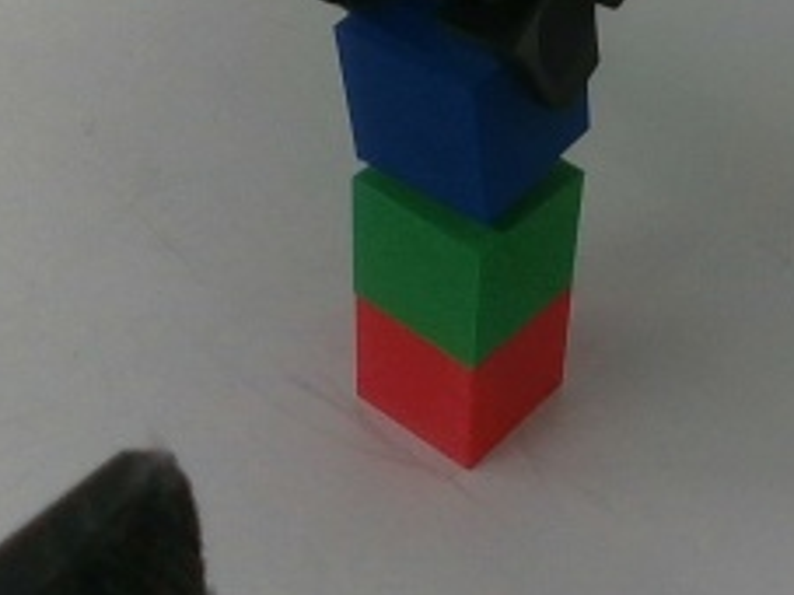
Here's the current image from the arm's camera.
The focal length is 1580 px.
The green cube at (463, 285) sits 468 mm from the camera.
